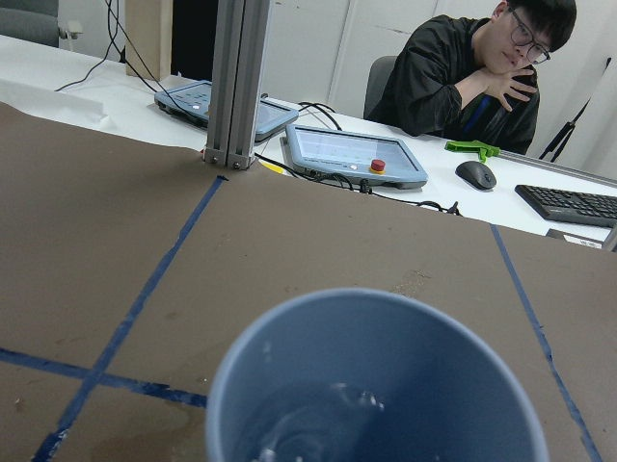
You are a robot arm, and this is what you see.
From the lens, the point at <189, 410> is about 0.318 metres away.
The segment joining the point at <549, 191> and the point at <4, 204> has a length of 1.080 metres.
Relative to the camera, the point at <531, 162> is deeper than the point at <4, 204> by 0.789 metres.
